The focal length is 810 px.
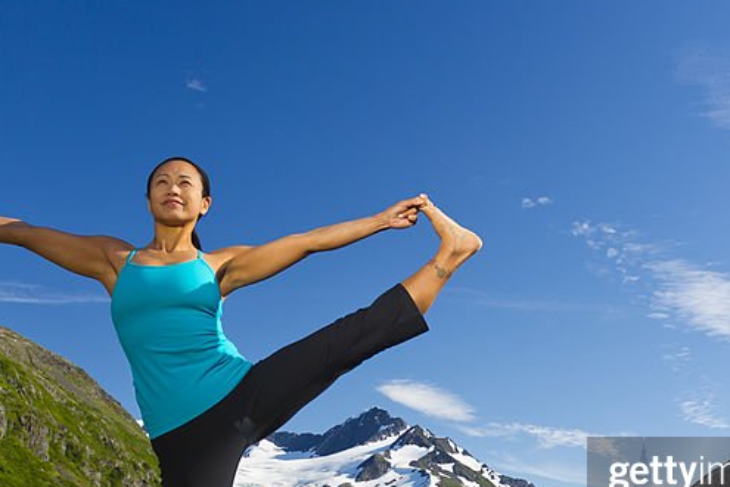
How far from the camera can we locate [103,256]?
24.0 feet

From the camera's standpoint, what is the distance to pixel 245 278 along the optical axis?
7059mm

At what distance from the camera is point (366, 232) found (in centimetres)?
717

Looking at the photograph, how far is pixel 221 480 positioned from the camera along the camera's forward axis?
593 centimetres

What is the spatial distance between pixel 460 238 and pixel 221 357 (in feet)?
7.07

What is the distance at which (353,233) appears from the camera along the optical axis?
7155 mm

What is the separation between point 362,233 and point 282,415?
5.71ft

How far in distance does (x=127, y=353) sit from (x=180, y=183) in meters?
1.55

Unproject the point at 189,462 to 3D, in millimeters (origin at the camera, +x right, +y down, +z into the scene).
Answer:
(-1272, 1613, 5951)

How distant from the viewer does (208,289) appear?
6679 mm

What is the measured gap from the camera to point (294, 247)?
7.13m

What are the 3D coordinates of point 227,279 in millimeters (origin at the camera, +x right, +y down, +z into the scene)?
(-1151, 328, 7076)

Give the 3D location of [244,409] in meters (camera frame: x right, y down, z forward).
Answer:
(-0.89, 1.25, 6.09)

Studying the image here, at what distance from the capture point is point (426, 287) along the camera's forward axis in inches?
257

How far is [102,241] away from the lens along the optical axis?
7.38 metres
